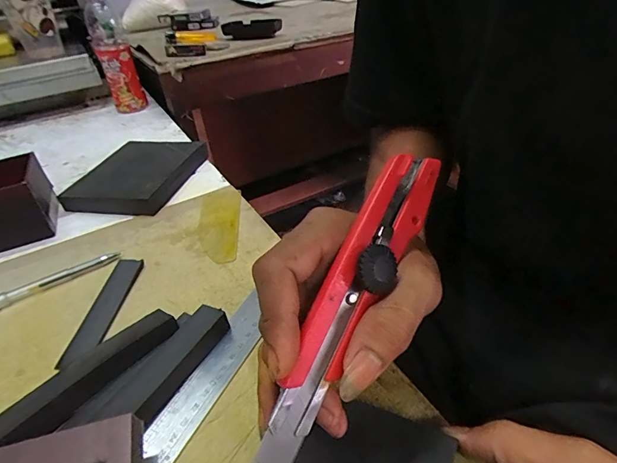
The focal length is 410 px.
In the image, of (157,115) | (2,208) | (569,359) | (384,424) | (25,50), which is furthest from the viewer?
(25,50)

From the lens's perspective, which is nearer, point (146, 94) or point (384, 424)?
point (384, 424)

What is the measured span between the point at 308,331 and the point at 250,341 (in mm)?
124

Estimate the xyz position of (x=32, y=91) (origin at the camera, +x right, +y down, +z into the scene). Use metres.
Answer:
(-0.546, -0.276, 0.801)

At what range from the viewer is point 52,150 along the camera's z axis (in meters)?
0.652

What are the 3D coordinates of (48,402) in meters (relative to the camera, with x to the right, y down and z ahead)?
(-0.151, 0.099, 0.236)

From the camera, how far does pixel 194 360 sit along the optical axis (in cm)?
26.2

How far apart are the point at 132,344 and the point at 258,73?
569 millimetres

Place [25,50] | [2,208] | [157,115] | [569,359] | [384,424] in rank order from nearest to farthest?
1. [384,424]
2. [569,359]
3. [2,208]
4. [157,115]
5. [25,50]

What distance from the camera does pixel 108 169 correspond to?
501 mm

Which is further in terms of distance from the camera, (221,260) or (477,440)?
(221,260)

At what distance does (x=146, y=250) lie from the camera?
1.260 feet

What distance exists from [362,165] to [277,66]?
67.1 cm

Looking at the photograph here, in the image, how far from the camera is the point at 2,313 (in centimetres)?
33.4

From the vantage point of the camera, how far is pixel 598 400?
28.5cm

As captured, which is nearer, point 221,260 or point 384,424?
point 384,424

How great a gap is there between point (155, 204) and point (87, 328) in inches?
6.47

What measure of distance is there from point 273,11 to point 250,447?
1.126 metres

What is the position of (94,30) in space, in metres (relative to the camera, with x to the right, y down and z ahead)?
(-0.363, -0.341, 0.686)

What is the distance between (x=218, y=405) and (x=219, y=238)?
0.565ft

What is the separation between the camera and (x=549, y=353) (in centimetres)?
30.6

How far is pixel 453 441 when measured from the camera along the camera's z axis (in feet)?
0.635

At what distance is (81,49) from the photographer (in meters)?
0.790
